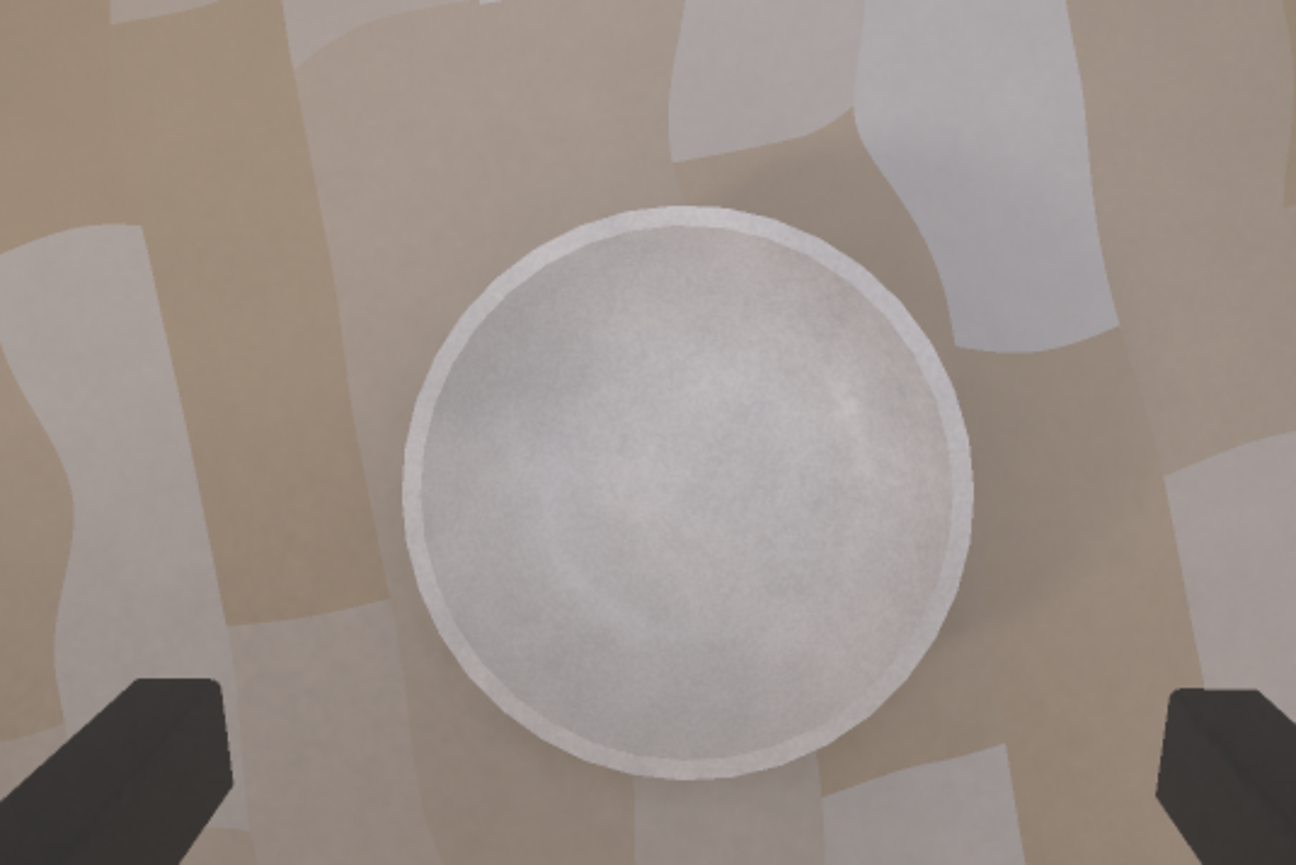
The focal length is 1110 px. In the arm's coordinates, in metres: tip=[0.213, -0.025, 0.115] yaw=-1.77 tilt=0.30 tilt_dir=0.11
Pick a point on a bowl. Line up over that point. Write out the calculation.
Bowl: pixel (686, 493)
Where the gripper would land: (737, 603)
Gap right in the image ≈ -0.009 m
Gap up in the image ≈ 0.019 m
Image right, in the arm's axes = (cos(yaw), sin(yaw)) = (cos(-1.77), sin(-1.77)) = (-0.198, -0.980)
Image up, in the arm's axes = (-sin(yaw), cos(yaw)) = (0.980, -0.198)
Move = gap right × image right + gap up × image up = -0.009 × (-0.198, -0.980) + 0.019 × (0.980, -0.198) = (0.020, 0.005) m
Target = tip + move = (0.213, -0.025) + (0.020, 0.005) = (0.233, -0.020) m
Distance to move = √(0.020² + 0.005²) = 0.021 m
Lined up to begin with (within 0.02 m)? 0.021 ≥ 0.02, so no
